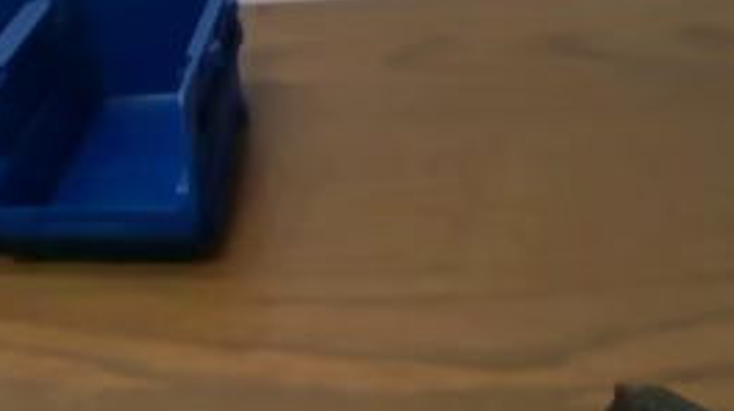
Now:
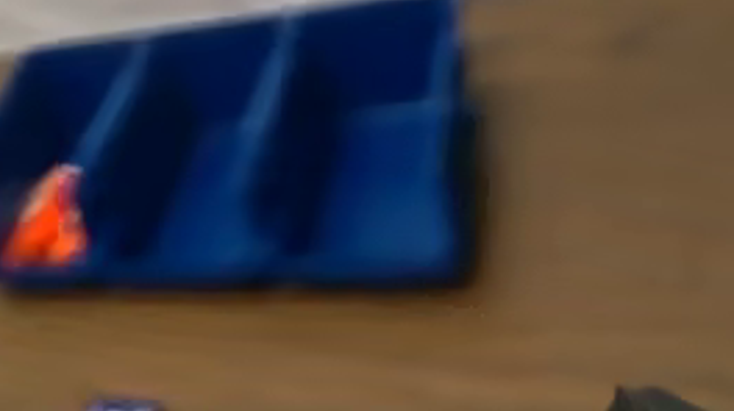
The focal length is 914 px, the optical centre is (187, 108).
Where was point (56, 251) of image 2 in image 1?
out of view
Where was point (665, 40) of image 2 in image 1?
[442, 57]
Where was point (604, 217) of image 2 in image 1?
[366, 201]
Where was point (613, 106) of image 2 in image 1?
[386, 107]
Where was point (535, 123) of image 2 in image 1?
[306, 117]
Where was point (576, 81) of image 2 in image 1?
[353, 85]
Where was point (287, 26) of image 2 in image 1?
out of view
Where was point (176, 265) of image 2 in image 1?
out of view
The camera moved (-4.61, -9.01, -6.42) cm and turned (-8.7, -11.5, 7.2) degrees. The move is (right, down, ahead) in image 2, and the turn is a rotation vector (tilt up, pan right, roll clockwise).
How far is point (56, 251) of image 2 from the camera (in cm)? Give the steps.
Same point in image 1: out of view, so can't triangulate
Depth ~ 56.0 cm
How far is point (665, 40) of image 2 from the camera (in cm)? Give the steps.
Same point in image 1: (442, 57)
Lens distortion: small
With the camera's turn undone = (442, 57) rotated by (8.7, 11.5, -7.2) degrees = (645, -142)
Disparity in y = -142 - 40 = -182 px
Pixels from centre = -142 - 108 = -250 px
Depth = (focal length * move down - pixels from centre * move ahead) / disparity = (914 * (-9.01) - (-250) * (-6.42)) / (-182) = (-8235.14 - 1605) / (-182) = -9840.14 / (-182) = 54.1 cm
